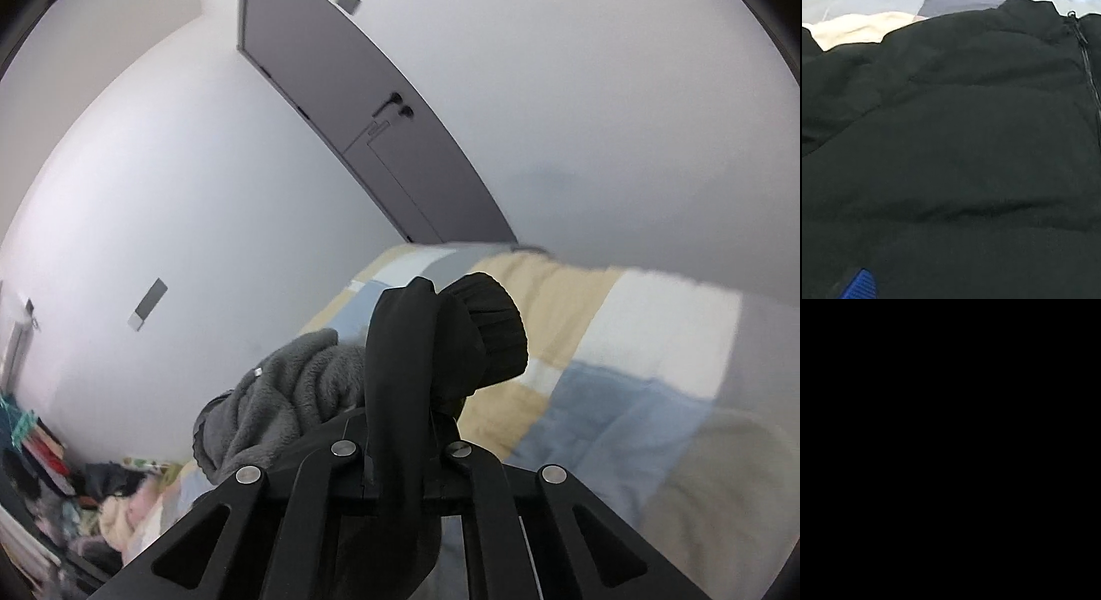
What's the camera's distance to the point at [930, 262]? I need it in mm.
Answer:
200
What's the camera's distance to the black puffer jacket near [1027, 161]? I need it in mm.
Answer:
256
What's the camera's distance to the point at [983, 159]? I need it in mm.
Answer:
260
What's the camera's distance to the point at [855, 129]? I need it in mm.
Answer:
295
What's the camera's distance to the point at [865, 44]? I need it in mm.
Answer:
403
